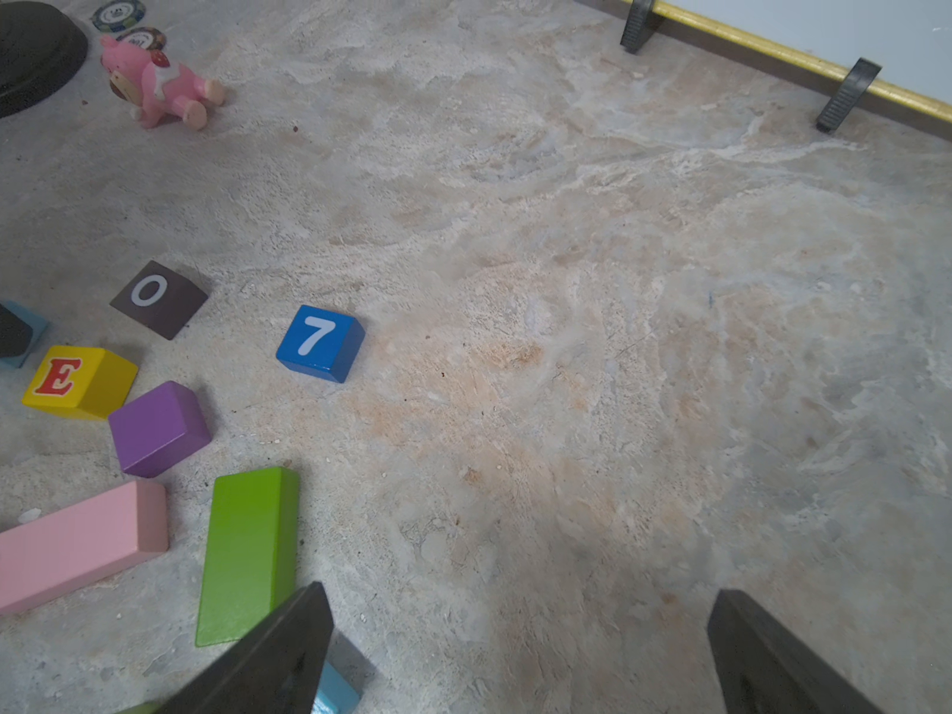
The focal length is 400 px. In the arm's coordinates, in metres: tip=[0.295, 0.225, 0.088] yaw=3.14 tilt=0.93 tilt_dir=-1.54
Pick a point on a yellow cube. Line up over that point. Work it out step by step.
Yellow cube: pixel (80, 385)
Going straight down, the gripper lands at: (529, 598)
Offset right in the picture ≈ -0.213 m
Offset up in the picture ≈ 0.083 m
Picture right, in the arm's axes = (cos(yaw), sin(yaw)) = (cos(3.14), sin(3.14)) = (-1.000, 0.002)
Picture up, in the arm's axes = (-sin(yaw), cos(yaw)) = (-0.002, -1.000)
Move = offset right * picture right + offset up * picture up = -0.213 * (-1.000, 0.002) + 0.083 * (-0.002, -1.000) = (0.213, -0.083) m
Target = tip + move = (0.295, 0.225) + (0.213, -0.083) = (0.508, 0.142) m
Length of the move = sqrt(0.213^2 + (-0.083)^2) = 0.229 m
Lined up before the move (within 0.02 m)? 0.229 >= 0.02, so no
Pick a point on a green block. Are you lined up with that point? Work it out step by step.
Green block: pixel (251, 544)
Going straight down, the gripper lands at: (529, 598)
Offset right in the picture ≈ -0.113 m
Offset up in the picture ≈ 0.018 m
Picture right, in the arm's axes = (cos(yaw), sin(yaw)) = (cos(3.14), sin(3.14)) = (-1.000, 0.002)
Picture up, in the arm's axes = (-sin(yaw), cos(yaw)) = (-0.002, -1.000)
Move = offset right * picture right + offset up * picture up = -0.113 * (-1.000, 0.002) + 0.018 * (-0.002, -1.000) = (0.113, -0.018) m
Target = tip + move = (0.295, 0.225) + (0.113, -0.018) = (0.408, 0.207) m
Length of the move = sqrt(0.113^2 + (-0.018)^2) = 0.114 m
Lined up (within 0.02 m)? 0.114 >= 0.02, so no
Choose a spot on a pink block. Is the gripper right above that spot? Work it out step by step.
Pink block: pixel (104, 534)
Going straight down, the gripper lands at: (529, 598)
Offset right in the picture ≈ -0.179 m
Offset up in the picture ≈ 0.021 m
Picture right, in the arm's axes = (cos(yaw), sin(yaw)) = (cos(3.14), sin(3.14)) = (-1.000, 0.002)
Picture up, in the arm's axes = (-sin(yaw), cos(yaw)) = (-0.002, -1.000)
Move = offset right * picture right + offset up * picture up = -0.179 * (-1.000, 0.002) + 0.021 * (-0.002, -1.000) = (0.179, -0.021) m
Target = tip + move = (0.295, 0.225) + (0.179, -0.021) = (0.474, 0.204) m
Length of the move = sqrt(0.179^2 + (-0.021)^2) = 0.180 m
Lined up (within 0.02 m)? 0.180 >= 0.02, so no
